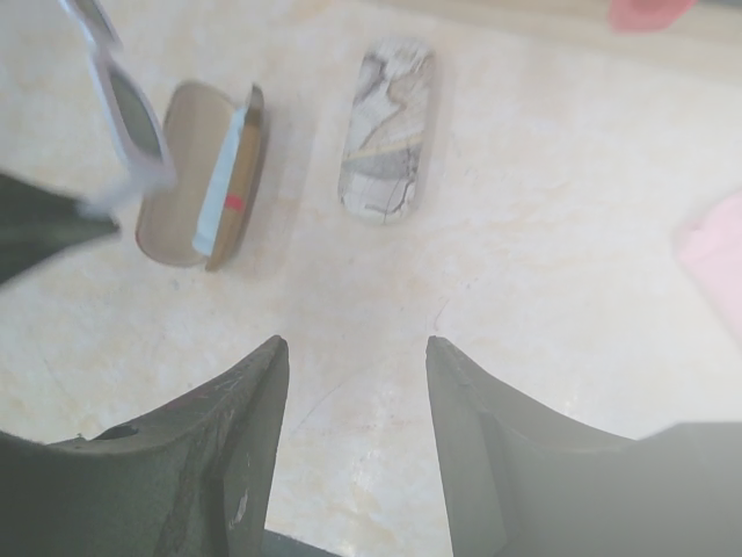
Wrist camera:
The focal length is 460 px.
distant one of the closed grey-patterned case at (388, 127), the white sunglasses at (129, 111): the closed grey-patterned case
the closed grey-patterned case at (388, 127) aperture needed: 5.9 cm
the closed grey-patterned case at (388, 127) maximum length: 15.3 cm
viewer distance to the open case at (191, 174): 39.5 cm
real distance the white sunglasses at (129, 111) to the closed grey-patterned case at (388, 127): 18.4 cm
